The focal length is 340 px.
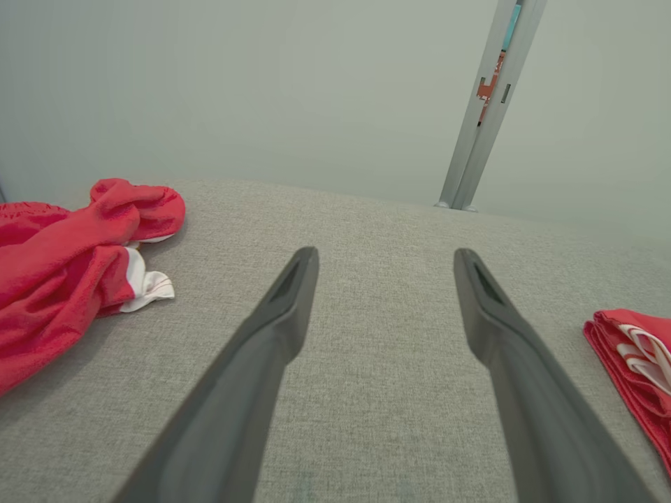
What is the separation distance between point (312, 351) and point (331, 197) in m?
0.237

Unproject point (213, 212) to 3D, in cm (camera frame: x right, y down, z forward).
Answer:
(-11.9, -4.0, 35.2)

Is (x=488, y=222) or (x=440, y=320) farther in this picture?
(x=488, y=222)

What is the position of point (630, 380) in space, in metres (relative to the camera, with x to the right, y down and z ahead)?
(0.197, 0.087, 0.206)

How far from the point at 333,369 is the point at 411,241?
0.169m

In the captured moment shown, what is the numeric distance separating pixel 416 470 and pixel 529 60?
0.680 meters

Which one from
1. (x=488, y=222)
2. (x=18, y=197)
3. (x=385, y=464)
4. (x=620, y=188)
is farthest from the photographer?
(x=18, y=197)

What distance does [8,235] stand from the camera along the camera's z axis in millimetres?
240

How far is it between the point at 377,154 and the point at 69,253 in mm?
575

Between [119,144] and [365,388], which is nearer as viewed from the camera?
[365,388]

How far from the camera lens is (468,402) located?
0.201 meters

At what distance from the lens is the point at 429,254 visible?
321 mm

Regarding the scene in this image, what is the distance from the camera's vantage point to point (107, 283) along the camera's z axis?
0.718 feet

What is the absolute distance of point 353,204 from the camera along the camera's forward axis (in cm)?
40.5

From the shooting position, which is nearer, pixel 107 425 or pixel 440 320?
pixel 107 425

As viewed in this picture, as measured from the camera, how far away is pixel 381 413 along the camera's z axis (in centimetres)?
19.3

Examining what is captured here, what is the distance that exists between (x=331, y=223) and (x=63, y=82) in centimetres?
65.5

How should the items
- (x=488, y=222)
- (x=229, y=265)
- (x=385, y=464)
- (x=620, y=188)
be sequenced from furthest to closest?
(x=620, y=188)
(x=488, y=222)
(x=229, y=265)
(x=385, y=464)

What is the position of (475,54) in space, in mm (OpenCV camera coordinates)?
(249, -353, 570)

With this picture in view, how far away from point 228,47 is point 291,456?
652 mm

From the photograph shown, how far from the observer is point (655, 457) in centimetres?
17.9

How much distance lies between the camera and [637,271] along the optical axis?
1.131ft

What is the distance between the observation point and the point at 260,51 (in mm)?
604
